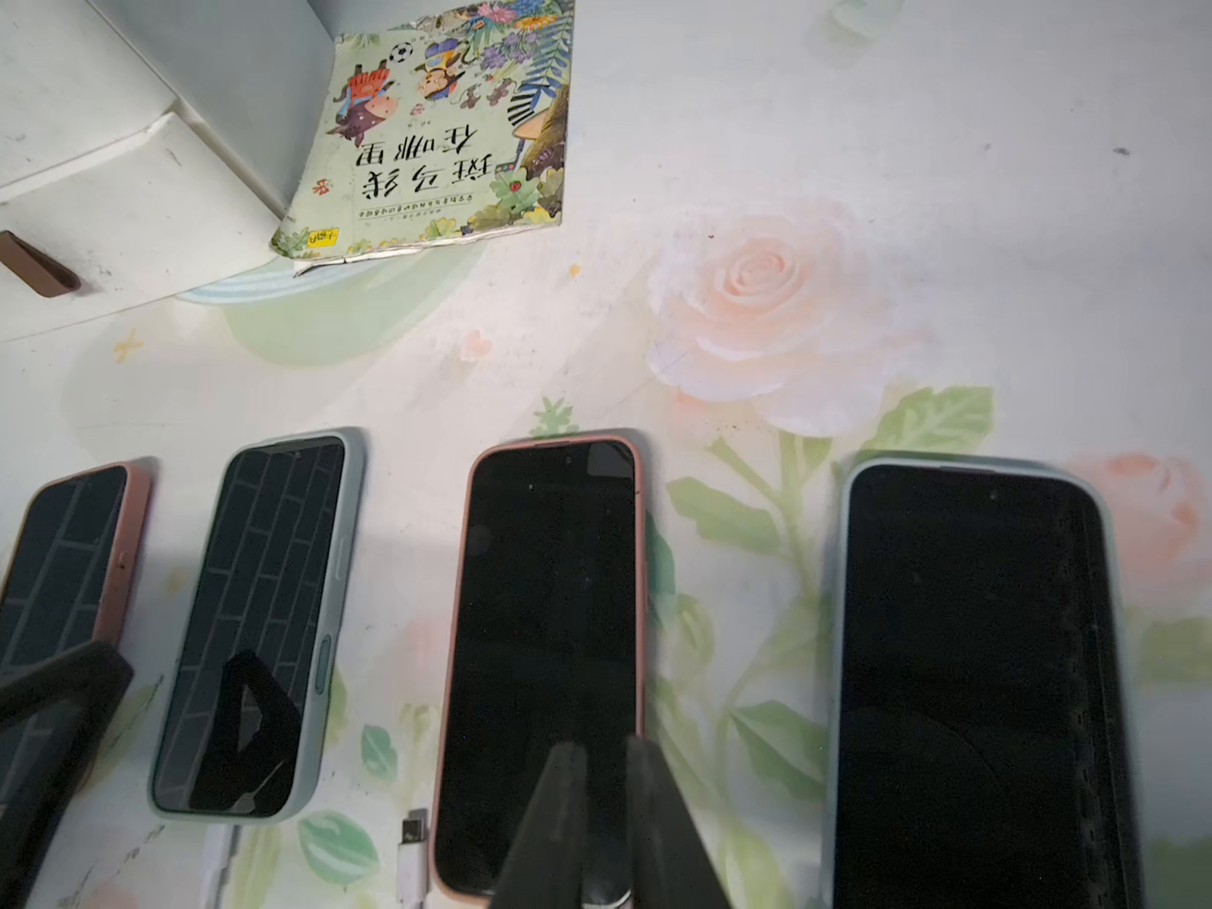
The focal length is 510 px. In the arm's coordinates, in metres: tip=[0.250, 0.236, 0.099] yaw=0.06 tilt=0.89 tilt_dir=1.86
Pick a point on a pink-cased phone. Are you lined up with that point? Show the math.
Pink-cased phone: at (593, 437)
Going straight down, the gripper lands at: (666, 735)
Error right in the picture ≈ -0.024 m
Error up in the picture ≈ 0.103 m
Picture right, in the arm's axes = (cos(yaw), sin(yaw)) = (cos(0.06), sin(0.06)) = (0.998, 0.060)
Picture up, in the arm's axes = (-sin(yaw), cos(yaw)) = (-0.060, 0.998)
Move = error right * picture right + error up * picture up = -0.024 * (0.998, 0.060) + 0.103 * (-0.060, 0.998) = (-0.030, 0.101) m
Target = tip + move = (0.250, 0.236) + (-0.030, 0.101) = (0.220, 0.337) m
Length of the move = sqrt((-0.030)^2 + 0.101^2) = 0.105 m
Lined up (within 0.02 m)? 0.105 >= 0.02, so no
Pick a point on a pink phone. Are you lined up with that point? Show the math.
Pink phone: at (67, 579)
Going straight down, the gripper lands at: (666, 735)
Error right in the picture ≈ -0.289 m
Error up in the picture ≈ 0.058 m
Picture right, in the arm's axes = (cos(yaw), sin(yaw)) = (cos(0.06), sin(0.06)) = (0.998, 0.060)
Picture up, in the arm's axes = (-sin(yaw), cos(yaw)) = (-0.060, 0.998)
Move = error right * picture right + error up * picture up = -0.289 * (0.998, 0.060) + 0.058 * (-0.060, 0.998) = (-0.292, 0.041) m
Target = tip + move = (0.250, 0.236) + (-0.292, 0.041) = (-0.042, 0.277) m
Length of the move = sqrt((-0.292)^2 + 0.041^2) = 0.295 m
Lined up (within 0.02 m)? 0.295 >= 0.02, so no
